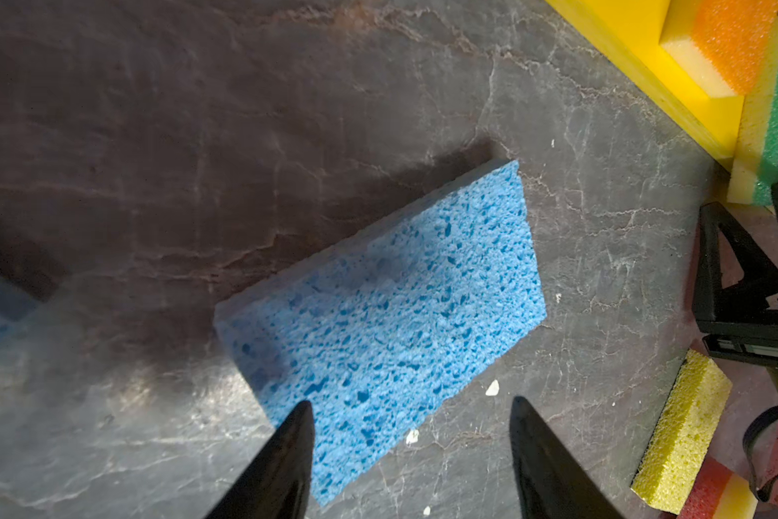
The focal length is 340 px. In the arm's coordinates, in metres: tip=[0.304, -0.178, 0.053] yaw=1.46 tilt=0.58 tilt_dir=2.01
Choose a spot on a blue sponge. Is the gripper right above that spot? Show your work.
Blue sponge: pixel (387, 301)
Spot straight below the gripper: (368, 366)
Gap right in the image: about 0.008 m
Gap up in the image: about 0.021 m
Image right, in the arm's axes = (cos(yaw), sin(yaw)) = (cos(1.46), sin(1.46)) = (0.111, 0.994)
Image up, in the arm's axes = (-sin(yaw), cos(yaw)) = (-0.994, 0.111)
Move = gap right * image right + gap up * image up = 0.008 * (0.111, 0.994) + 0.021 * (-0.994, 0.111) = (-0.020, 0.010) m
New position = tip + move = (0.304, -0.178) + (-0.020, 0.010) = (0.284, -0.168) m
Distance to move = sqrt((-0.020)^2 + 0.010^2) = 0.022 m
Lined up (within 0.02 m)? 0.022 >= 0.02, so no
